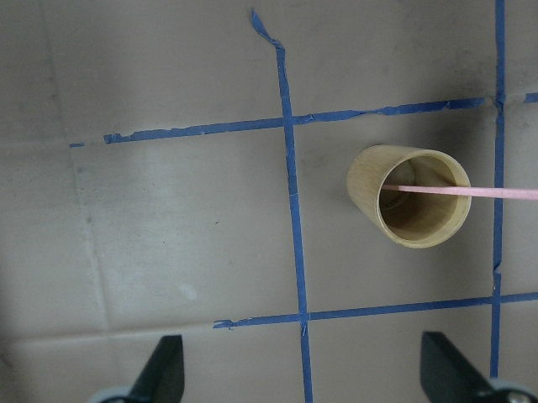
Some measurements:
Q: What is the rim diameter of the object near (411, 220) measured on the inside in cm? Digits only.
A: 7.5
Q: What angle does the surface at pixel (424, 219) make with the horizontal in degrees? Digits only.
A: 89
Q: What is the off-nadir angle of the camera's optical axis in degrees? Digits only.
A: 12
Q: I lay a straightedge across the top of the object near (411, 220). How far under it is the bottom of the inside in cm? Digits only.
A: 11.6
